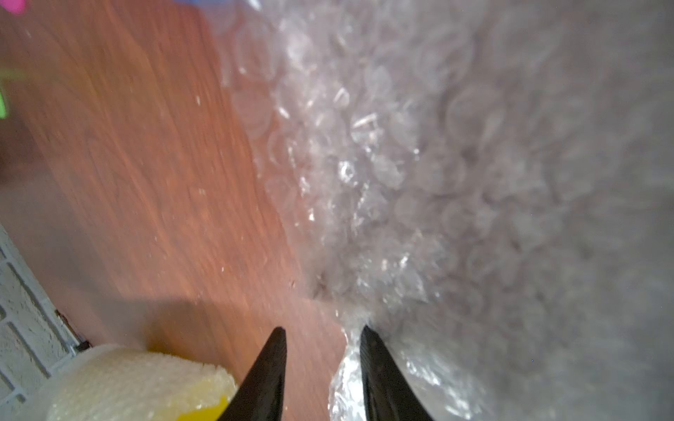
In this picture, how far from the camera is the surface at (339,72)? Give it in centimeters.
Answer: 6.5 cm
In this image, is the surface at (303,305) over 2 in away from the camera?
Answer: Yes
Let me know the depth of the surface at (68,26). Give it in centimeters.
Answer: 11.4 cm
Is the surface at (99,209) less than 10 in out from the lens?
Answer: Yes
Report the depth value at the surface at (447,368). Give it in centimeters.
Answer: 8.3 cm
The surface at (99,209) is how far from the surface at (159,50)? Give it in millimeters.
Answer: 150 mm
